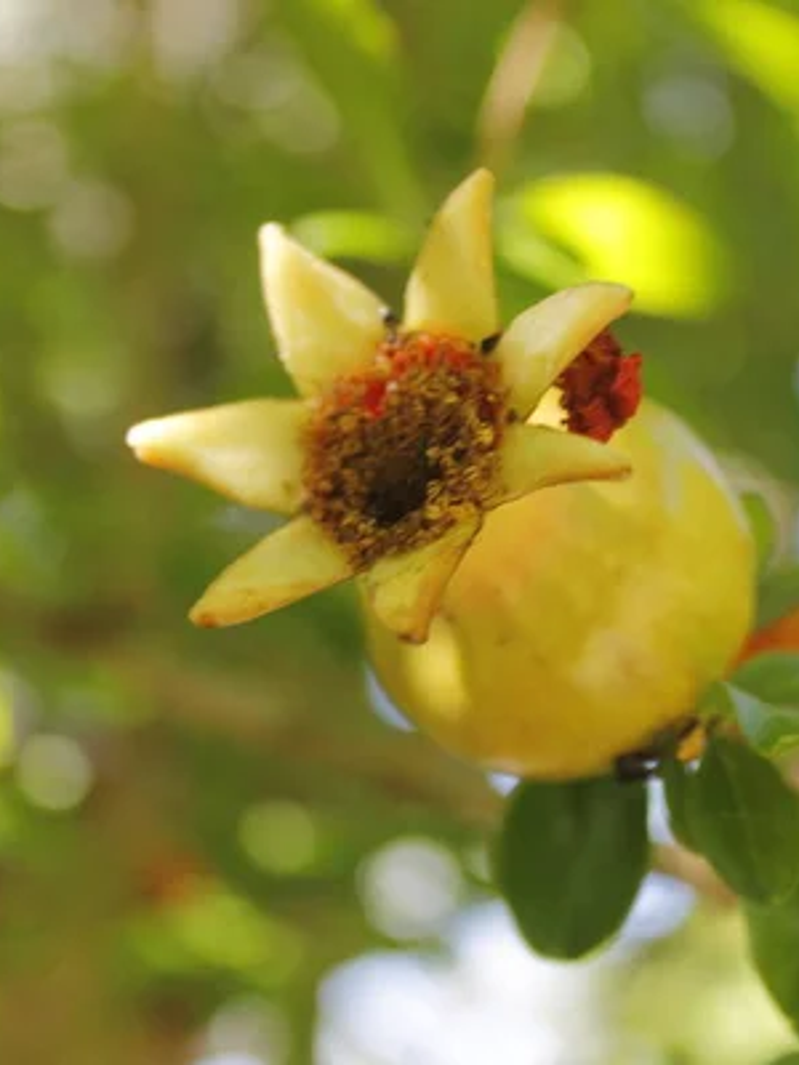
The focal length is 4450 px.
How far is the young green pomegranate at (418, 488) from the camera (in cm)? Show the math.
Edge pixels: (260, 283), (756, 610)
Physical size ≈ 6.0 cm
Apparent size = sqrt((756 - 260)^2 + (610 - 283)^2) = 594 px
Depth = focal length * physical size / apparent size = 4450 * 6.0 / 594 = 44.9 cm
